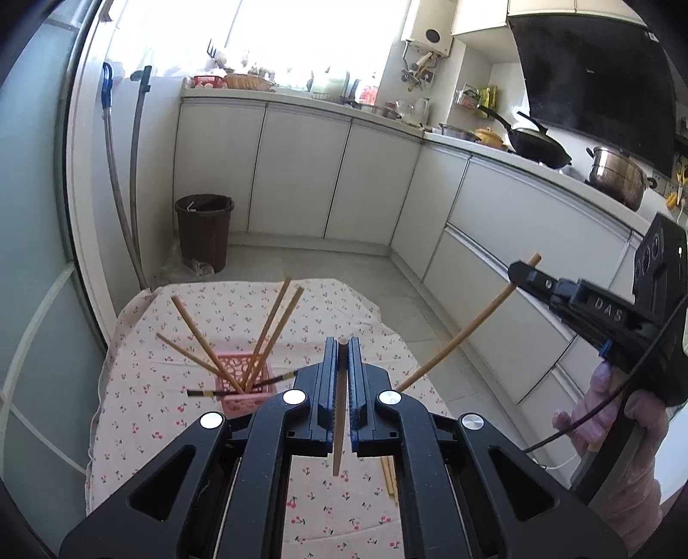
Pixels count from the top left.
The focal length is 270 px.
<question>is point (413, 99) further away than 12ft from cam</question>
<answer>no</answer>
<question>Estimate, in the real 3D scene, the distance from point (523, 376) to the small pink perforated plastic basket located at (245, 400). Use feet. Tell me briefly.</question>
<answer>Looks like 2.7ft.</answer>
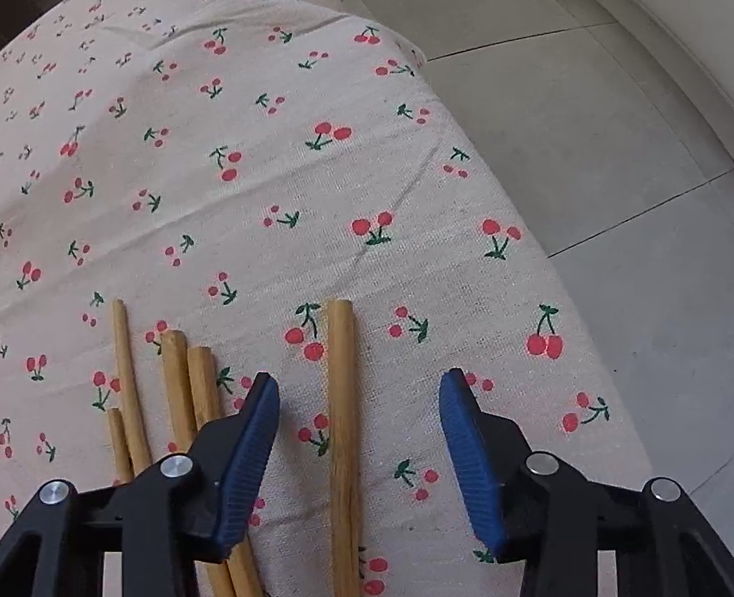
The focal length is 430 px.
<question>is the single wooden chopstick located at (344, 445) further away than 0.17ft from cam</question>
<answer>yes</answer>
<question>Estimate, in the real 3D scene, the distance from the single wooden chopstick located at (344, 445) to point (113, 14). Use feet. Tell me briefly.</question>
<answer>Looks like 0.9ft.</answer>
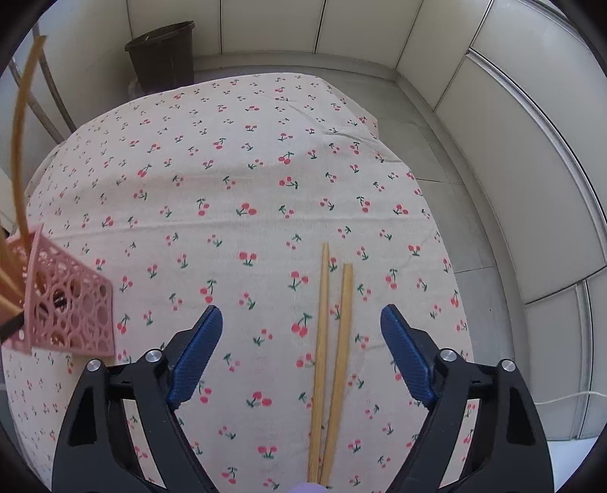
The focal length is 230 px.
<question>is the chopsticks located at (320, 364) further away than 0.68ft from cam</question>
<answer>no</answer>
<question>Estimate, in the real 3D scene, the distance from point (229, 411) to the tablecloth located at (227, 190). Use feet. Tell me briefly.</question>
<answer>Looks like 0.6ft.</answer>
